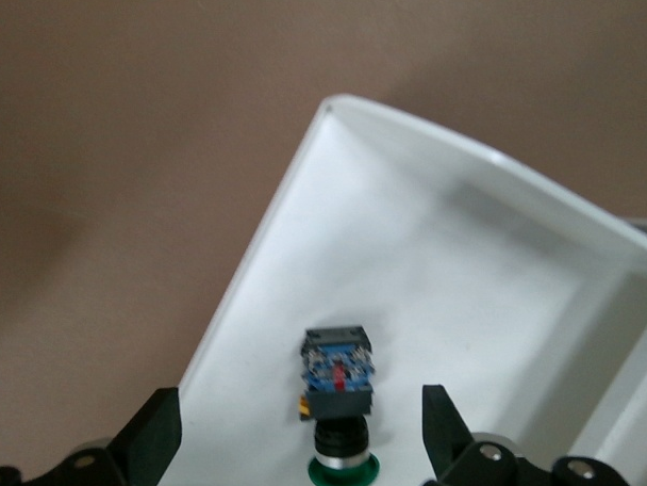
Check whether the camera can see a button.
Yes.
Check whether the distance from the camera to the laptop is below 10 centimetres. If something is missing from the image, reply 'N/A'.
N/A
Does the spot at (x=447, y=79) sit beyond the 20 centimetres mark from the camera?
Yes.
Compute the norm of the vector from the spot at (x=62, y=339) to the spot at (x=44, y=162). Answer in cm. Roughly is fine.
13 centimetres.
